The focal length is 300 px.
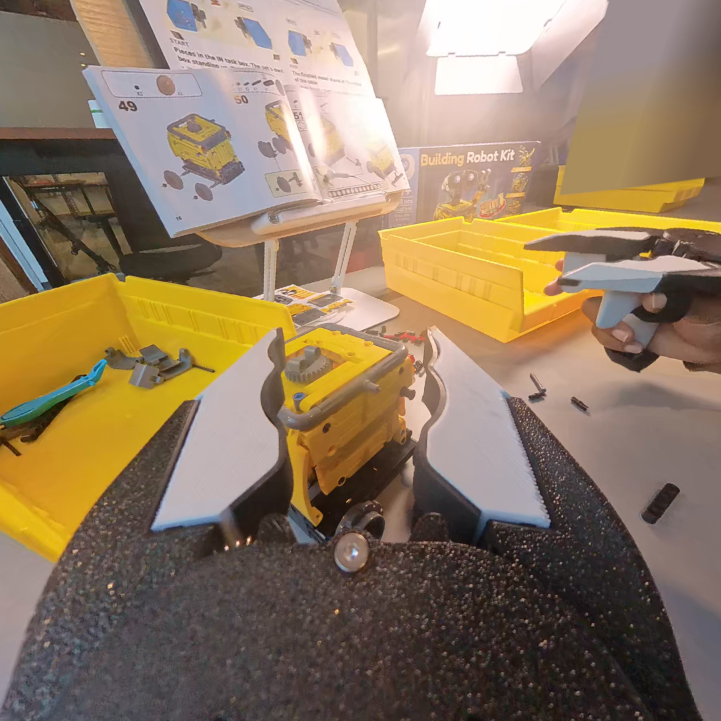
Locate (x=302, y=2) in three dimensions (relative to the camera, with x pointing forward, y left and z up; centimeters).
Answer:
(36.4, 7.0, 43.1)

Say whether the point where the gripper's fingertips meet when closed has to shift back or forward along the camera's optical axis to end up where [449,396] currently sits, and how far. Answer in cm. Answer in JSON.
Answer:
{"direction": "back", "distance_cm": 5.9}

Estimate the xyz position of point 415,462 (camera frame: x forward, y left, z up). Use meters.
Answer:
(0.222, -0.040, -0.075)

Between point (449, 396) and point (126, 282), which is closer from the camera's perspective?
point (449, 396)

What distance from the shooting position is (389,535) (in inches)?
8.09

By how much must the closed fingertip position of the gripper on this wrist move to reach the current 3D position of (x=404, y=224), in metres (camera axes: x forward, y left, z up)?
(0.492, -0.095, 0.275)

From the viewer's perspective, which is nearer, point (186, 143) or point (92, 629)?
point (92, 629)

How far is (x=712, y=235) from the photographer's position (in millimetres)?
255

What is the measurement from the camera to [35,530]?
0.15m

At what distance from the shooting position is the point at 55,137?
1.06 m

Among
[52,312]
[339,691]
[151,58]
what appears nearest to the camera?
[339,691]

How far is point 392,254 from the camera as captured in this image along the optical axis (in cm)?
52.7

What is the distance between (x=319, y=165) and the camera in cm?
36.0

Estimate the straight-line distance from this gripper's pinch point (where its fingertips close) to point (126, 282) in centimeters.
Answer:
37.1

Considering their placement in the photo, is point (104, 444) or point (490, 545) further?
point (104, 444)

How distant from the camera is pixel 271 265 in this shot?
1.248ft

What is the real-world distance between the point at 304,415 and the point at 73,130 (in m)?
1.60

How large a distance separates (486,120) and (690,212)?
0.59 m

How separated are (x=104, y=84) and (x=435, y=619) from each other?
0.38m

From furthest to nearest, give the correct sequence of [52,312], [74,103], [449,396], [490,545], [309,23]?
[74,103] → [309,23] → [52,312] → [449,396] → [490,545]

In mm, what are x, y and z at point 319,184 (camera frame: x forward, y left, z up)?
(360, 49, 209)

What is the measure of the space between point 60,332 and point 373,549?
1.502ft

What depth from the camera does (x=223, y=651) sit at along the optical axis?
0.04 metres

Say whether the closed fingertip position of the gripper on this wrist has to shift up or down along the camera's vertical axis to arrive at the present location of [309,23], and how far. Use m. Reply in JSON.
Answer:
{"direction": "up", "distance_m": 0.395}

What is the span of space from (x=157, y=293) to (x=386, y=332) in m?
0.29

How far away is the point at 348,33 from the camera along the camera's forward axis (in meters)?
0.41

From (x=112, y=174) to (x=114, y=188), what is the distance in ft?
0.23
